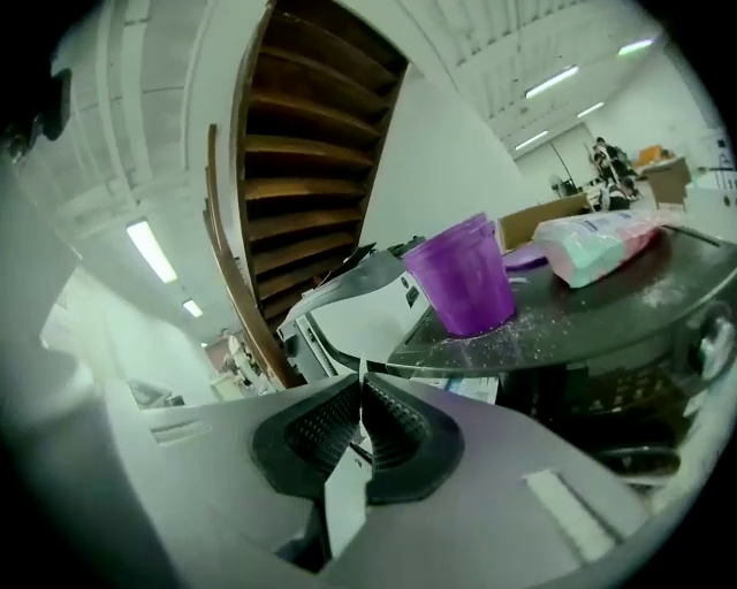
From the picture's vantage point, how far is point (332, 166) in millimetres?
1196

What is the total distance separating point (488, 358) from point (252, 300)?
159.9 cm

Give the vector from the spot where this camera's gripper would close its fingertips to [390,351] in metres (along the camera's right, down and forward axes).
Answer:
(0.088, 0.149, 0.449)

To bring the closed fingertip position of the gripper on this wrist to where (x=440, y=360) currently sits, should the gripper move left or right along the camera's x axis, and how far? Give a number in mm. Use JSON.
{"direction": "right", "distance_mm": 118}

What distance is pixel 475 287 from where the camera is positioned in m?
0.226

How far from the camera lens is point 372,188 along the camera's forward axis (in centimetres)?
159.2

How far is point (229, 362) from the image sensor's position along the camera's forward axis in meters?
3.232

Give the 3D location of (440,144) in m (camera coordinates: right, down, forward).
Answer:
(0.630, -1.245, 1.157)

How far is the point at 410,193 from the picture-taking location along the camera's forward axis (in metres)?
1.455

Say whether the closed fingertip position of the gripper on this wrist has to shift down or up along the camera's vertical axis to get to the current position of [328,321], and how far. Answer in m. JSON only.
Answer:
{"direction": "down", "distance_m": 0.058}

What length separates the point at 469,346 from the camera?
228 millimetres

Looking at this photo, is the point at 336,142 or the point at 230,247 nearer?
the point at 336,142

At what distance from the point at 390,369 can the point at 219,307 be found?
470.2 centimetres

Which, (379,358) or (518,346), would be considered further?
(379,358)

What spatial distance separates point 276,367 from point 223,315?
3431 millimetres

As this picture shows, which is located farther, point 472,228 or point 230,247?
point 230,247

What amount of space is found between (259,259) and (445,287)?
55.64 inches

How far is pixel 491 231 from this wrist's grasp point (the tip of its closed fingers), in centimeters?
25.9

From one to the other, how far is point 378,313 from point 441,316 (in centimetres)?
28.5

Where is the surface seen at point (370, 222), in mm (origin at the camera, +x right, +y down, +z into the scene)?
(41, -718, 1767)

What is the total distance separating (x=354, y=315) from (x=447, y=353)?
0.364 m

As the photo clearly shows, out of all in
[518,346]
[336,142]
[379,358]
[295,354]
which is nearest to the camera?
[518,346]

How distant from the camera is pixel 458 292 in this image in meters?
0.241

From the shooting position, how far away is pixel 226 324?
3.494 metres

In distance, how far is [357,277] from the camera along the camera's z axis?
1.926ft

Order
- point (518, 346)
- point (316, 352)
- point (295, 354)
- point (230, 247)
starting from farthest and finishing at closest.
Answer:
point (230, 247)
point (295, 354)
point (316, 352)
point (518, 346)

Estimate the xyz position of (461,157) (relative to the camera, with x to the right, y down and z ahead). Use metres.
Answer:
(0.791, -1.115, 1.136)
